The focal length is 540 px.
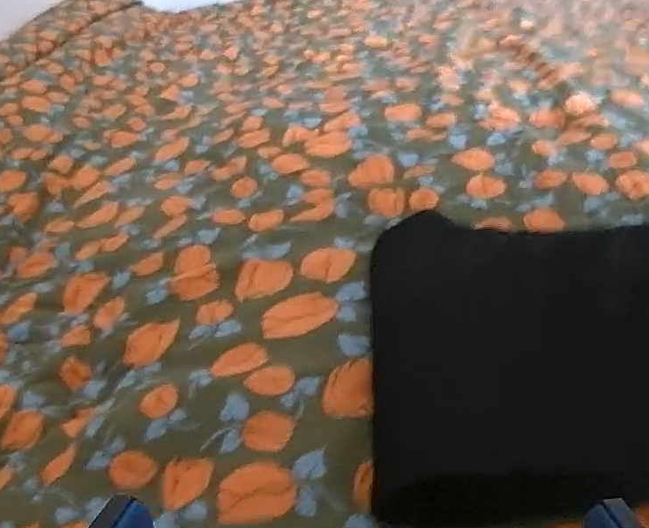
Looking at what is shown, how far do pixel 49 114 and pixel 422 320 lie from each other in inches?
29.04

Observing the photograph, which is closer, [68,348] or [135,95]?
[68,348]

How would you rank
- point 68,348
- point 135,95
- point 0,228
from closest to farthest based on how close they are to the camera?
point 68,348, point 0,228, point 135,95

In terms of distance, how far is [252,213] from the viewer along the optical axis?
0.482 m

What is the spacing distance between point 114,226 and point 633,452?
47.9cm

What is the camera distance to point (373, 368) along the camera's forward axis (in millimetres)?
306

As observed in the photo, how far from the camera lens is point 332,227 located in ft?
1.451

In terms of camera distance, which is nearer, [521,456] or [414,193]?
[521,456]

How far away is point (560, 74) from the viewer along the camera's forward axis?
25.09 inches

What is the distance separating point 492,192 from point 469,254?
10.6 centimetres

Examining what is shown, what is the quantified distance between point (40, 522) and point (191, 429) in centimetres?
11.0

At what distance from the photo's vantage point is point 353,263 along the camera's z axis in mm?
398

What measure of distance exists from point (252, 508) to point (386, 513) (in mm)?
69

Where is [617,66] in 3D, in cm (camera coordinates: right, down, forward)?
(40.7, -29.8, 65.7)

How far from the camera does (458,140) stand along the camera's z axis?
0.521m

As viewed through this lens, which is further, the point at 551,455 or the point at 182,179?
the point at 182,179

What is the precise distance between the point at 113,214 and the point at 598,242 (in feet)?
1.475

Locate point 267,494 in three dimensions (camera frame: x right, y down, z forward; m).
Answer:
(-0.030, 0.115, 0.255)

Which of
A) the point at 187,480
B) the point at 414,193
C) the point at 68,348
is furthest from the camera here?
the point at 414,193

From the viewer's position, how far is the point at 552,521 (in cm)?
20.9

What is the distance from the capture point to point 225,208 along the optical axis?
1.630 ft

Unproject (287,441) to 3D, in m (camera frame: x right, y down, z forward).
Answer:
(-0.021, 0.094, 0.279)

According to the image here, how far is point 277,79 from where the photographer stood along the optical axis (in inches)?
30.78
